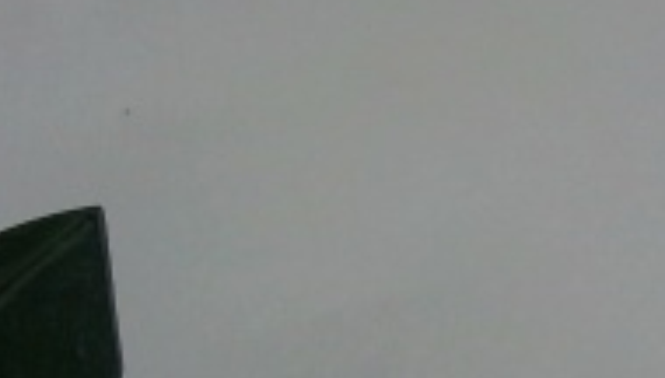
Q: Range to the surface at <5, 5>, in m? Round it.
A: 0.32 metres
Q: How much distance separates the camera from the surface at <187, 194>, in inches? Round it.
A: 9 inches
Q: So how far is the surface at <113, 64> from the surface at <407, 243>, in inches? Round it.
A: 6 inches
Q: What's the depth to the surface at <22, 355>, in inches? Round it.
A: 3 inches
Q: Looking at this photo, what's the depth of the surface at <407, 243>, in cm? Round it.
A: 20 centimetres
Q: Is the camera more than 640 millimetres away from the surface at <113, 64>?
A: no
